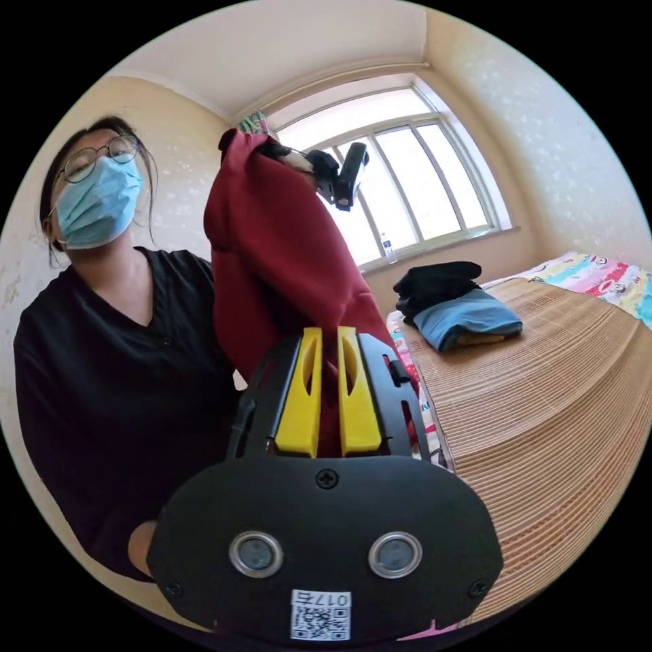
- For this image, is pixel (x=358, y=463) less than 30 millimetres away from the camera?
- nope
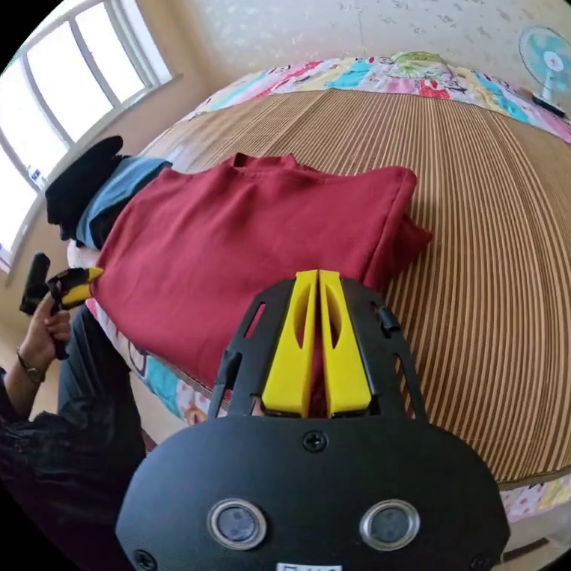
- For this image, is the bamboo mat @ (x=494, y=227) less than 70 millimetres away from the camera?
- nope
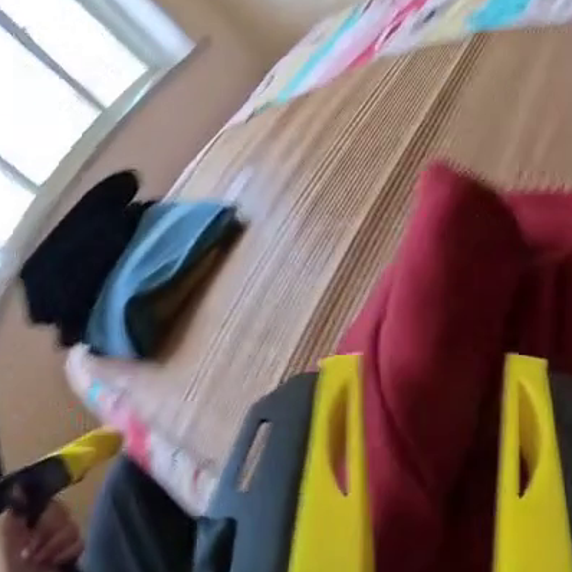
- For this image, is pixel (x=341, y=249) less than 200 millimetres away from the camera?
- nope
